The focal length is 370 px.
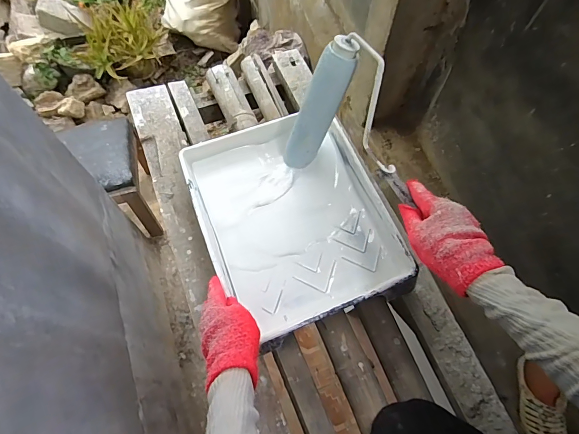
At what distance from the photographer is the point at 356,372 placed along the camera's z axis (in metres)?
0.566

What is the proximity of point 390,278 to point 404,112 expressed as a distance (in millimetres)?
834

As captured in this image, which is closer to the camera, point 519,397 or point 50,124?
point 519,397

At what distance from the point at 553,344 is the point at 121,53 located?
7.621 ft

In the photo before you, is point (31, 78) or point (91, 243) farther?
point (31, 78)

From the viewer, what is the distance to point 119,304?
1094 millimetres

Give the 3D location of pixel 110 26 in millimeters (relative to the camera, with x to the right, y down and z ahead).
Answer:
(-972, -1031, 2043)

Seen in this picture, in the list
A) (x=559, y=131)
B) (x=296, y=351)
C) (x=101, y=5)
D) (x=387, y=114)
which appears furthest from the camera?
(x=101, y=5)

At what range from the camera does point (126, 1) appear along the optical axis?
7.510ft

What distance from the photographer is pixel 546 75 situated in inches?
29.45

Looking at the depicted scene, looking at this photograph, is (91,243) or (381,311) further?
(91,243)

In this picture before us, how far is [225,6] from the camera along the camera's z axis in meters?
2.293

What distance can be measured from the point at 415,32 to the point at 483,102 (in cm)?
27.5

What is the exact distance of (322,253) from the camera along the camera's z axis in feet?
1.975

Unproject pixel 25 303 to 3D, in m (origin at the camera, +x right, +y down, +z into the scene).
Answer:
(-0.448, 0.147, 0.643)

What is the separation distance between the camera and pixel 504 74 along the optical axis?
2.775ft

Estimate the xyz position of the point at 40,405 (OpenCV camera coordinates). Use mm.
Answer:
(-388, 293, 587)

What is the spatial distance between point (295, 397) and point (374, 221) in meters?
0.304

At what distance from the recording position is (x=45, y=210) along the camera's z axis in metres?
0.839

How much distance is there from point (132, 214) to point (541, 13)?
1.469m

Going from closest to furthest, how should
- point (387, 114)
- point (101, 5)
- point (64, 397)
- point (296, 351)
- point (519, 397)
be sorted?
point (296, 351) < point (64, 397) < point (519, 397) < point (387, 114) < point (101, 5)

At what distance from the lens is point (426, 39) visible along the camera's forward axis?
1.022 metres

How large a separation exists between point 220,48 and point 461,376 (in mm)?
2433
